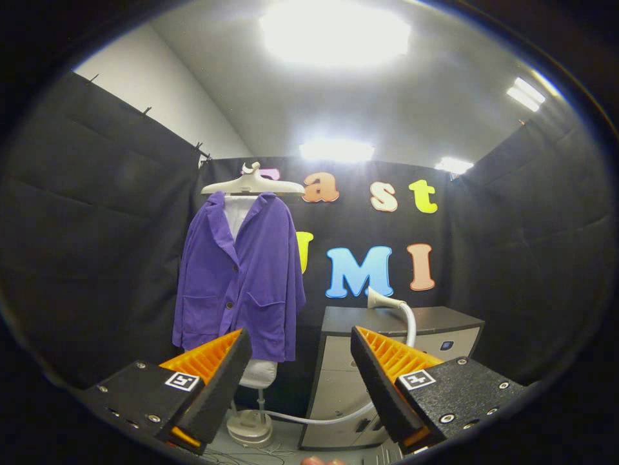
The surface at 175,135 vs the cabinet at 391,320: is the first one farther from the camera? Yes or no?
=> yes
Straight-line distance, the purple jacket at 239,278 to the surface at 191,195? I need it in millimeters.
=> 1121
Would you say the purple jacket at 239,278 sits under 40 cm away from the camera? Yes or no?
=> no
